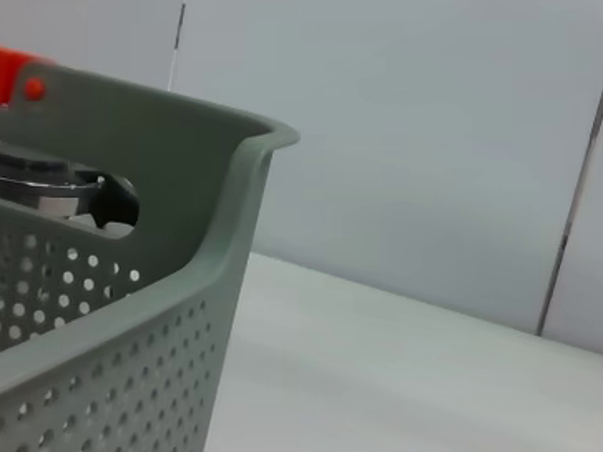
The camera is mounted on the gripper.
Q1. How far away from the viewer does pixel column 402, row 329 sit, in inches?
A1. About 31.0 inches

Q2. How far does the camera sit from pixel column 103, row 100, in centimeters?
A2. About 39.9 centimeters

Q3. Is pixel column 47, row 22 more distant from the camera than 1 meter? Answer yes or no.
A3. No

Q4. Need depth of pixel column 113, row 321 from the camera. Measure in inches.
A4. About 9.3 inches

